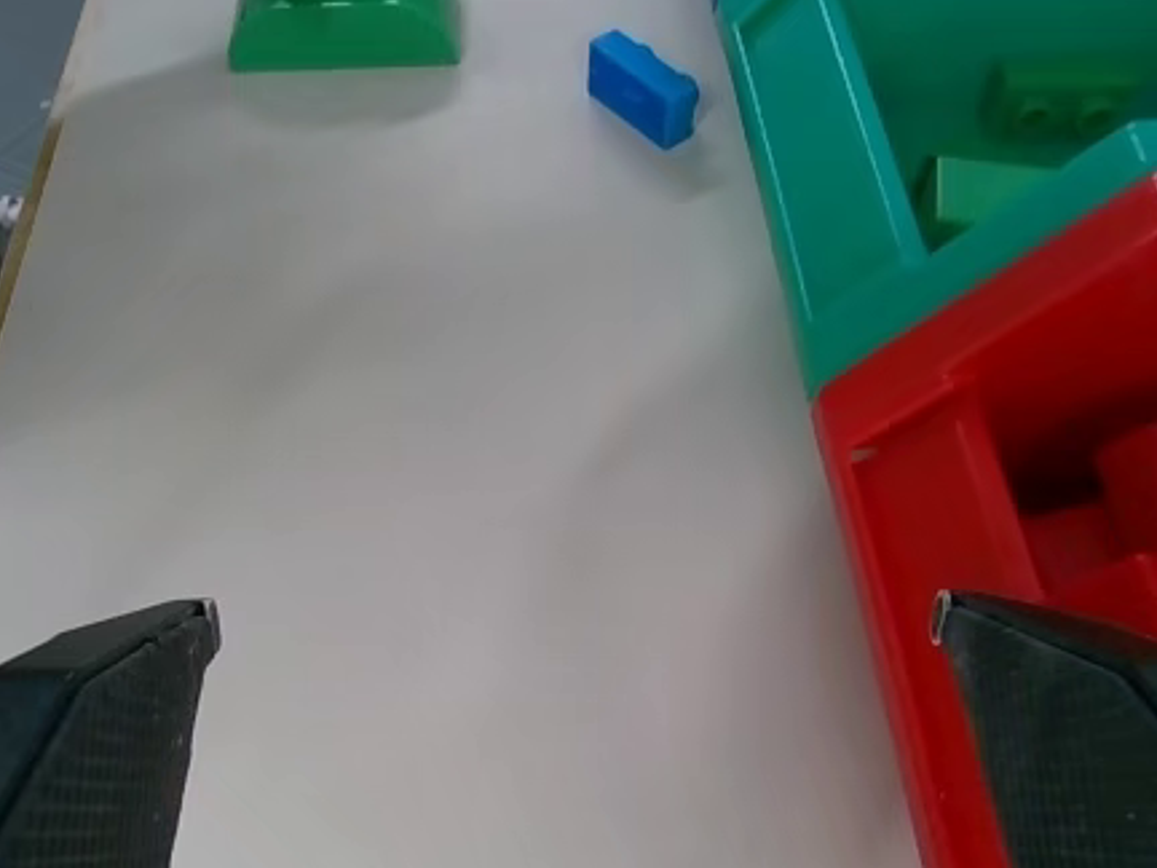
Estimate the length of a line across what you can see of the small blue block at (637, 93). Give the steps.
Real size ≈ 1.7 cm
Opposite edges: (621, 117), (661, 60)
Size in the image = √((661 − 621)² + (117 − 60)²) = 70 px
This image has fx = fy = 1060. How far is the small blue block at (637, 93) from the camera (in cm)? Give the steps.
Distance = focal length × real size / size in the image = 1060 × 1.7 / 70 = 25.7 cm
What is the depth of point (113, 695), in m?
0.078
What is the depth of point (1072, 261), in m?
0.159
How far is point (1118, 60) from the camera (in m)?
0.257
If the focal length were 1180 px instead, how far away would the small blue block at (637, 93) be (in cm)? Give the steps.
Distance = focal length × real size / size in the image = 1180 × 1.7 / 70 = 28.7 cm
